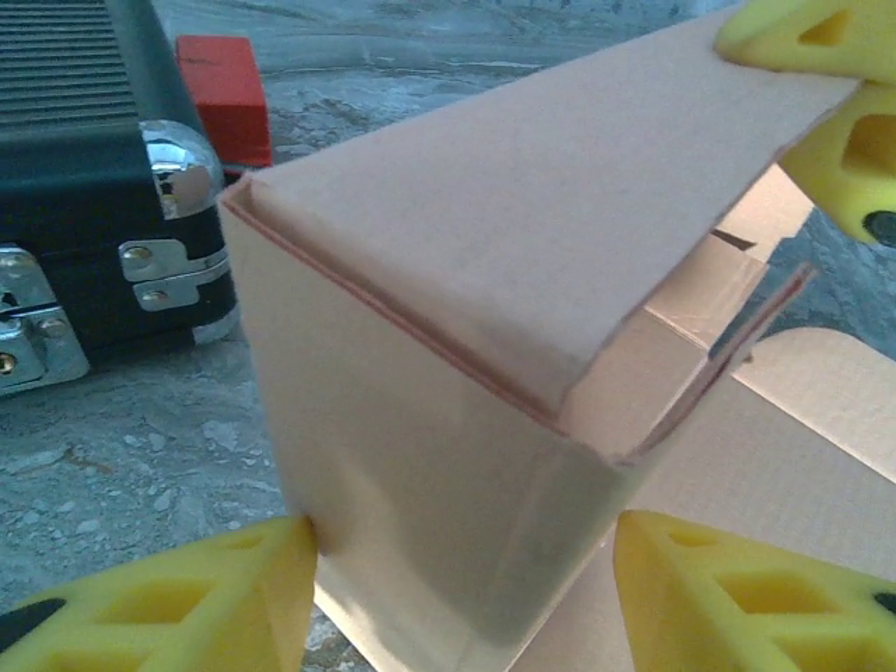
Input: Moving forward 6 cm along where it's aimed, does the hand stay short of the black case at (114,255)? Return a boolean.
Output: False
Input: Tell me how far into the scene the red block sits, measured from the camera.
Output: 21.4 cm.
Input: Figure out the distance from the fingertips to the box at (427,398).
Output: 4.9 cm.
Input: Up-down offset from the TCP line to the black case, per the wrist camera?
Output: 3.6 cm up.
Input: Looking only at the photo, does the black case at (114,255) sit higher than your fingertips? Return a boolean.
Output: True.
